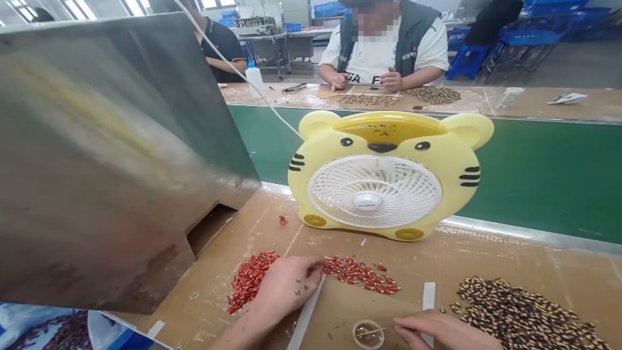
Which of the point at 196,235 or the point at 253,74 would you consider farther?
the point at 253,74

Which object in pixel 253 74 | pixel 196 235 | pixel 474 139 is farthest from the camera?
pixel 253 74

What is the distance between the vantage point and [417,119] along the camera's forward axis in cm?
23.7

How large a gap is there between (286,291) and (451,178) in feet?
0.91

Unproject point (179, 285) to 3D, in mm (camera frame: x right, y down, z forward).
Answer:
(-238, 263, 341)

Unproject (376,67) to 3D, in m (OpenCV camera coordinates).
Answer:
(0.306, -0.662, 1.146)

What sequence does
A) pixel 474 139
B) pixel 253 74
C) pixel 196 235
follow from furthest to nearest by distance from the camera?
pixel 253 74 → pixel 196 235 → pixel 474 139

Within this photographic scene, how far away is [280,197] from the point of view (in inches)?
20.21

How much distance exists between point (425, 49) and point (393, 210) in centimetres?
114.4

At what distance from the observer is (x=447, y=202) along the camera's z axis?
0.29m

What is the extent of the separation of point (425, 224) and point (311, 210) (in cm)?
18.7

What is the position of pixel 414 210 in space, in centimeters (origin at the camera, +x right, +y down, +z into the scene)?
(14.9, 6.9, 31.0)

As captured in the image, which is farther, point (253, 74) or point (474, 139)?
point (253, 74)

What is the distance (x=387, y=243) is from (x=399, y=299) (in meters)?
0.12

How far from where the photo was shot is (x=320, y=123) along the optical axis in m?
0.27

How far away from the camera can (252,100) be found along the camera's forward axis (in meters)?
1.07

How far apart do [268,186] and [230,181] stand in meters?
0.14

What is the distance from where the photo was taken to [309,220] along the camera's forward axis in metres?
0.40

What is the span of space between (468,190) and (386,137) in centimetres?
14.5

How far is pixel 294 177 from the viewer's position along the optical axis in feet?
1.08

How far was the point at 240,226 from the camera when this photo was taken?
1.463 feet

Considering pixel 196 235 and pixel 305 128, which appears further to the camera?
pixel 196 235

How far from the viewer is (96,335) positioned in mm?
403
